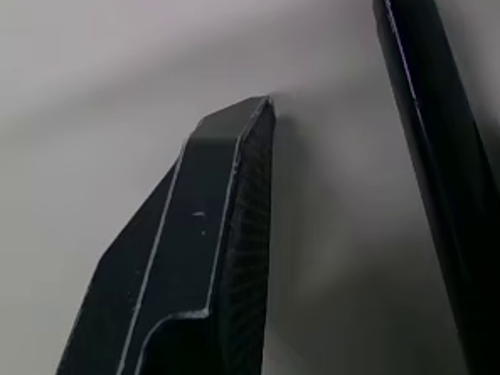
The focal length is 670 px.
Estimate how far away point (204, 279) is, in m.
0.061
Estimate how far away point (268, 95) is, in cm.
11.0
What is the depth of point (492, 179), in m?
0.096
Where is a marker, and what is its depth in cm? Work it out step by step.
Position in the image: (411, 24)
Edge pixels: (427, 216), (499, 192)
Span in the image = sqrt((499 - 427)^2 + (216 - 192)^2) = 76 px
Physical span: about 1.1 cm
Depth = focal length * physical span / span in the image = 670 * 1.1 / 76 = 9.7 cm
